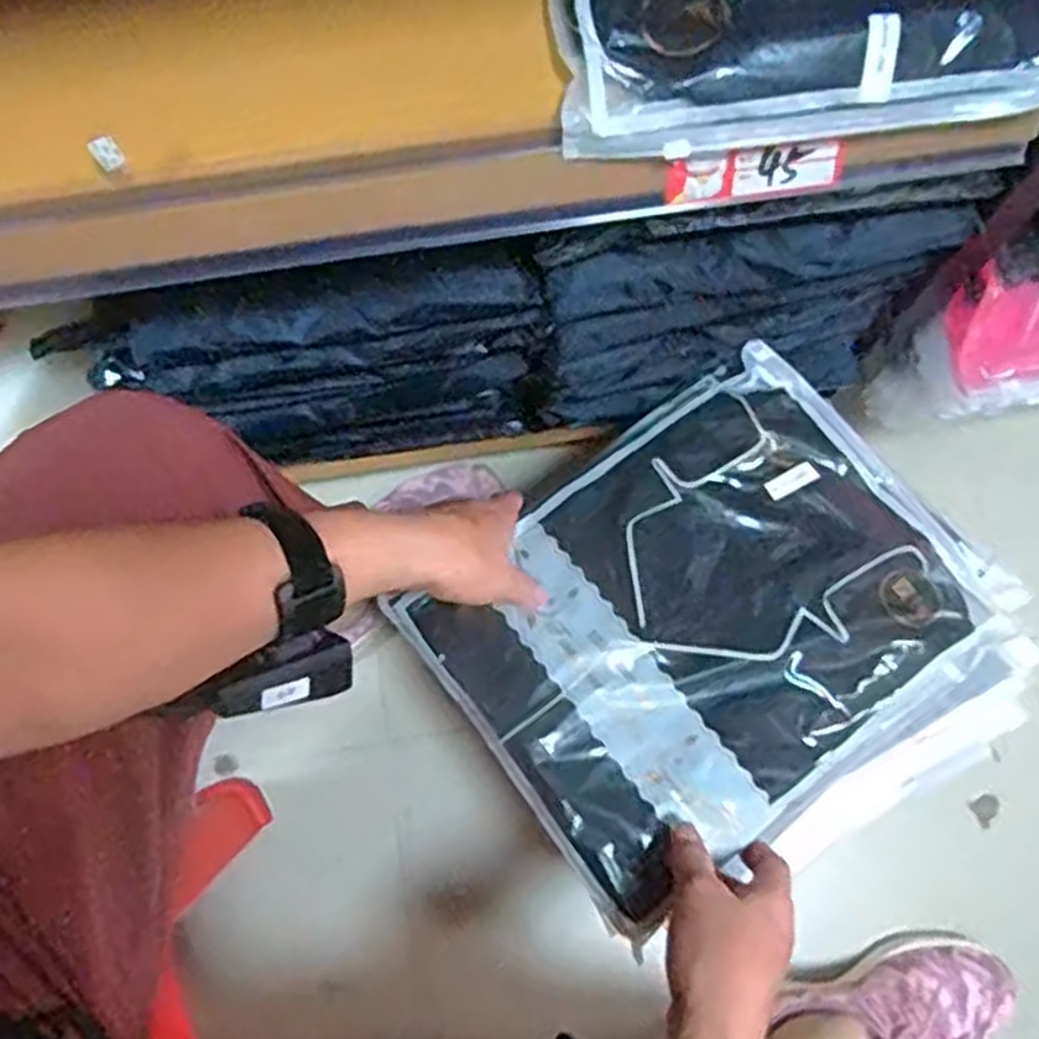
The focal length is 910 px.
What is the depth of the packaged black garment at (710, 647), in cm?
59.8
